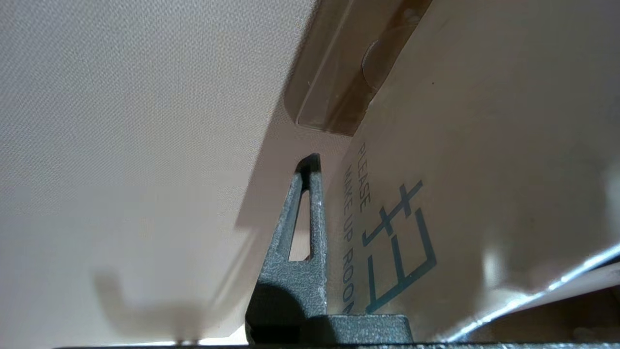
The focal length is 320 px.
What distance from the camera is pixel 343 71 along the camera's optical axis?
15.8 cm

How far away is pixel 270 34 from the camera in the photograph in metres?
0.147

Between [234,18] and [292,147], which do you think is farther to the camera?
[292,147]

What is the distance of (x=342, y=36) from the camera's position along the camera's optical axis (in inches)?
5.61

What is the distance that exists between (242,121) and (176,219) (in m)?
0.137

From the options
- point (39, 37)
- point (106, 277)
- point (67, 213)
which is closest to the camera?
point (39, 37)

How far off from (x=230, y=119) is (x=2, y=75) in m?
0.106

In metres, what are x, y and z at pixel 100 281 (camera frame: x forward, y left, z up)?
(0.381, 0.257, -0.125)

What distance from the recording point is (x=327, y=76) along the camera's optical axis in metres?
0.161

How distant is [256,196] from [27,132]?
151 mm

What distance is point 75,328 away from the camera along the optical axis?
55.7 cm

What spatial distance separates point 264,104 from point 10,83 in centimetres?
12.2

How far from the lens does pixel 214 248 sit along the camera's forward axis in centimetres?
34.5

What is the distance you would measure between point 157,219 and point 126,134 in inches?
4.34

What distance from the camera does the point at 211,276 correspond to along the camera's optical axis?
416 mm

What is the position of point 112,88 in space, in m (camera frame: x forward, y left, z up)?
(0.160, 0.102, 0.046)

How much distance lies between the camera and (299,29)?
0.147 m

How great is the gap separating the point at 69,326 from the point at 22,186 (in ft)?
1.546

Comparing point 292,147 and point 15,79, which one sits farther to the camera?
point 292,147

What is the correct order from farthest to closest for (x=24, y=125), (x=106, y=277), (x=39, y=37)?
(x=106, y=277) → (x=24, y=125) → (x=39, y=37)

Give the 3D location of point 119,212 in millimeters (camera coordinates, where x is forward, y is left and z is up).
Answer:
(258, 158, -27)

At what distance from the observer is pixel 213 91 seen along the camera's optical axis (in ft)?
0.560

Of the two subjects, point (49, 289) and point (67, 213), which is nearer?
point (67, 213)
